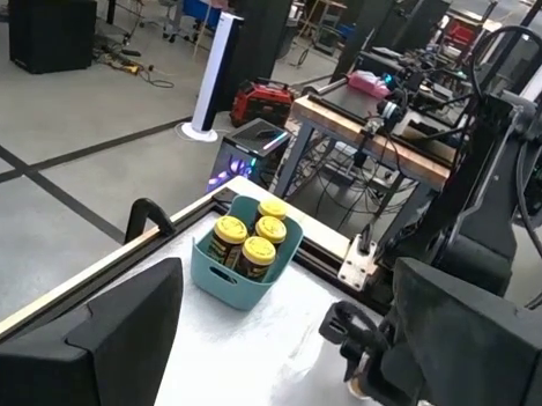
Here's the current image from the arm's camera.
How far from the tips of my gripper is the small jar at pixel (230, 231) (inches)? 17.7 inches, roughly.
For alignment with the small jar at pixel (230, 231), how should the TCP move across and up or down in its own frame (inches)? Move 2.1 inches left and 6.4 inches down.
